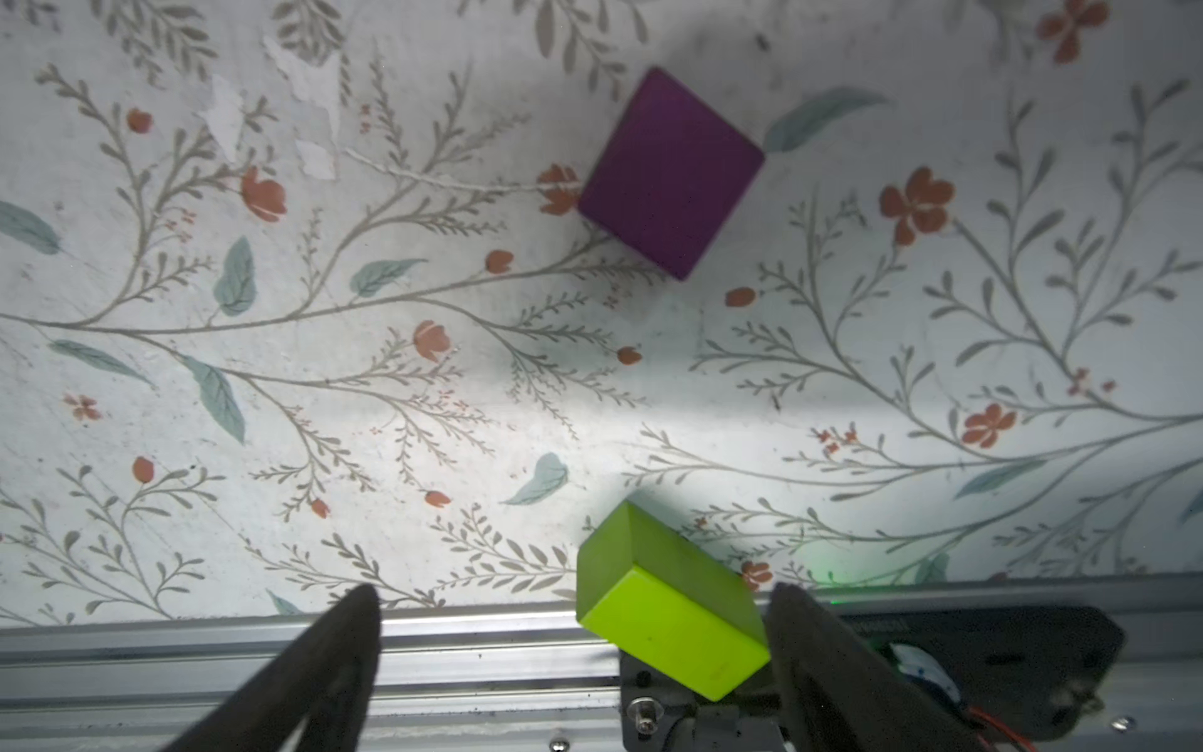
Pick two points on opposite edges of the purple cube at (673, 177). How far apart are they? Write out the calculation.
Real span ≈ 2.9 cm
Endpoints: (611, 135), (730, 215)
Apparent span = √((730 − 611)² + (215 − 135)²) = 143 px
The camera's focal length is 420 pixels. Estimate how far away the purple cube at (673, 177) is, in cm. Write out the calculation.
Depth = focal length × real span / apparent span = 420 × 2.9 / 143 = 8.5 cm
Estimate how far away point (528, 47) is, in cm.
10.4
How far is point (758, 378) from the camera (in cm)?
13.6
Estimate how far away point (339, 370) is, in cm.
13.5
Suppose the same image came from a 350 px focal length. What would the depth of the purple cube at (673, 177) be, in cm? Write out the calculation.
Depth = focal length × real span / apparent span = 350 × 2.9 / 143 = 7.1 cm
